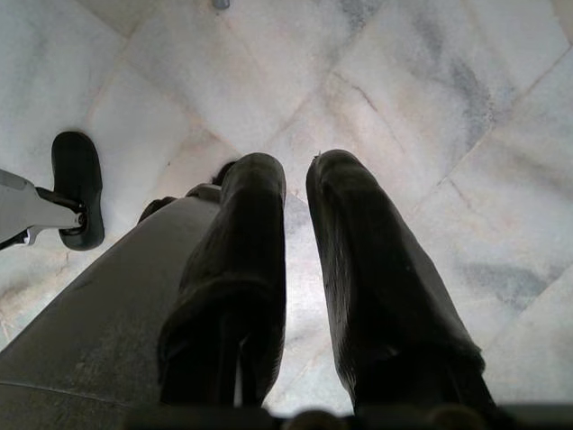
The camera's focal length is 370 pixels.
Input: At what distance from the camera does point 38,161 appear?
A) 31 centimeters
B) 58 centimeters
Output: B) 58 centimeters
Input: point 487,290 or point 61,141 nearer to camera
A) point 487,290
B) point 61,141
Output: B) point 61,141
Input: distance camera point 278,19
A) 58 centimeters
B) 25 centimeters
C) 38 centimeters
D) 16 centimeters
Output: A) 58 centimeters
Input: From this vantage point, how far off is point 399,31?
A) 60 centimeters
B) 41 centimeters
Output: A) 60 centimeters
Input: At what distance from the camera does point 371,95 appear?
A) 38 centimeters
B) 61 centimeters
Output: B) 61 centimeters
Input: Looking at this photo, what's the depth of point 498,267?
A) 70 centimeters
B) 143 centimeters
Output: A) 70 centimeters
Input: What's the spatial distance between point 61,141 and point 371,95?
A) 75 centimeters
B) 51 centimeters
Output: B) 51 centimeters
